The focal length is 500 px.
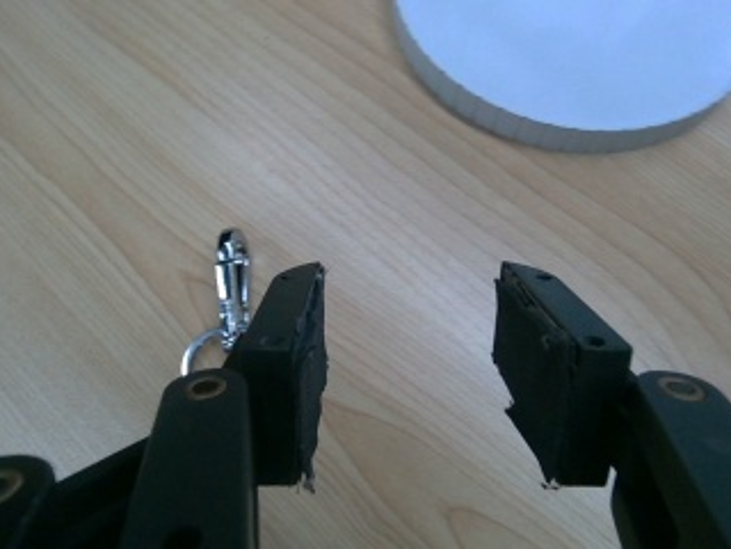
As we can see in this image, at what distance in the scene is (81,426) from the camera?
178mm

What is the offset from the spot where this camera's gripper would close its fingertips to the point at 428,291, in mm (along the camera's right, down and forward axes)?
(15, 0, 80)

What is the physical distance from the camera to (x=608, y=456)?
0.242 ft

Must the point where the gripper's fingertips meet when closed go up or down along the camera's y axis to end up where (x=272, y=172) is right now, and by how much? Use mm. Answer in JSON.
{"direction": "up", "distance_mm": 50}

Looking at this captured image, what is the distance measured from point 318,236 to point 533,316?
12.8 centimetres

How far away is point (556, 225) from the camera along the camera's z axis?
0.657 feet

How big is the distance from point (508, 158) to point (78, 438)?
198 millimetres

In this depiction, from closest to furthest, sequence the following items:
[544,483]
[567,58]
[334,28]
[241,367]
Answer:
[241,367] < [544,483] < [567,58] < [334,28]

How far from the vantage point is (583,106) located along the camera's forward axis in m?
0.203

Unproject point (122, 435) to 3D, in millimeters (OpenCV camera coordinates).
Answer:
(-86, 57, 176)

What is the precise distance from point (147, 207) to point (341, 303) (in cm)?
9.2

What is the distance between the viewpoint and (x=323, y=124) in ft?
0.716

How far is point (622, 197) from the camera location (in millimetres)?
204

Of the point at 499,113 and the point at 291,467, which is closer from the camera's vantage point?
the point at 291,467

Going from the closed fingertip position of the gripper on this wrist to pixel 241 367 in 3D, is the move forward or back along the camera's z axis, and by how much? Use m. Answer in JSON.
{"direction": "back", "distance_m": 0.038}

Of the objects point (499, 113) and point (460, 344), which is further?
point (499, 113)

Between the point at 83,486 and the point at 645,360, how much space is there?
0.605ft

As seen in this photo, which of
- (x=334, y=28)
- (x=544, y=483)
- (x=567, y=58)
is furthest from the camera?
(x=334, y=28)

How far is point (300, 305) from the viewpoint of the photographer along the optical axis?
0.281 feet

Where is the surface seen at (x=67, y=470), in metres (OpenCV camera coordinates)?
(-0.104, 0.068, 0.173)

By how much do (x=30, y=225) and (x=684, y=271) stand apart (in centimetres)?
26.5

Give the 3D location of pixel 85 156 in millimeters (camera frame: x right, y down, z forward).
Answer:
(-122, -51, 216)

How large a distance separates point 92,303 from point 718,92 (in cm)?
26.8

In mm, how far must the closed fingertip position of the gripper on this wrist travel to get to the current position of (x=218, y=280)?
90

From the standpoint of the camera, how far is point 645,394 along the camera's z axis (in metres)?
0.066

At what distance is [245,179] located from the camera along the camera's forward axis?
210 mm

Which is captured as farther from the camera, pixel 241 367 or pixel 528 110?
pixel 528 110
